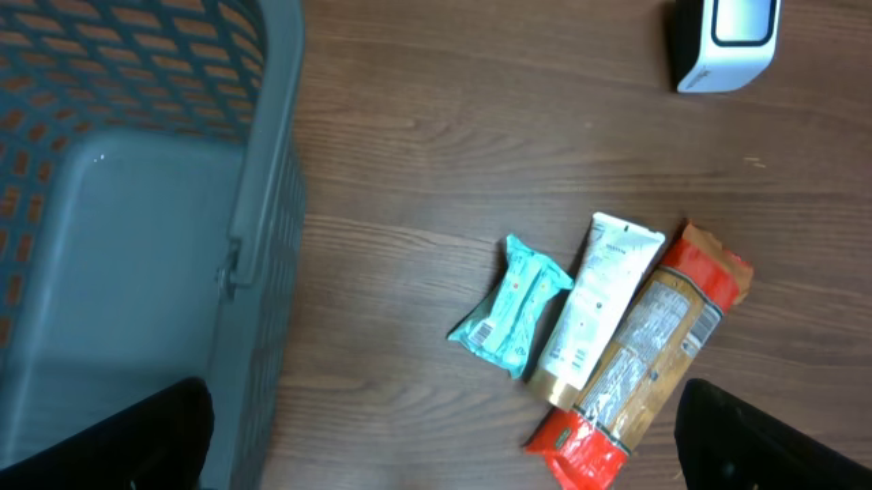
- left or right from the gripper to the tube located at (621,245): right
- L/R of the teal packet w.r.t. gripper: right
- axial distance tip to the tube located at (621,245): 348 mm
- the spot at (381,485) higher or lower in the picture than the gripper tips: lower
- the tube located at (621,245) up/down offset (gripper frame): 132 mm down
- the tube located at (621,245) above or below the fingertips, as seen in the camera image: above
